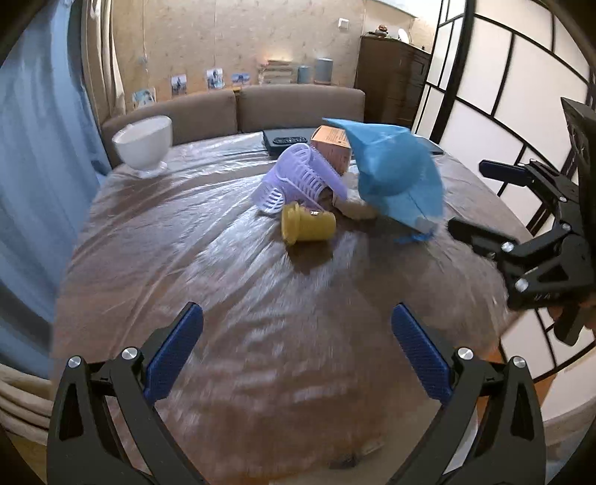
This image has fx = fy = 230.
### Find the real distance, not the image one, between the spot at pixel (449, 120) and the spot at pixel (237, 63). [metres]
Approximately 1.420 m

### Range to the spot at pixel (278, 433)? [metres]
Approximately 0.099 m

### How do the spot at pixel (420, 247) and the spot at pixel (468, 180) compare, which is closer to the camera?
The spot at pixel (420, 247)

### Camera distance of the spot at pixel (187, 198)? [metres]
Approximately 0.229 m

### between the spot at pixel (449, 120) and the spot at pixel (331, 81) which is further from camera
The spot at pixel (331, 81)

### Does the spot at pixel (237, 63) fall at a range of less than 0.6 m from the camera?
No

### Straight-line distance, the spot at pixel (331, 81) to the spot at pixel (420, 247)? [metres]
Approximately 1.875 m

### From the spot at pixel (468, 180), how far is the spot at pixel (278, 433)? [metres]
Approximately 0.466 m

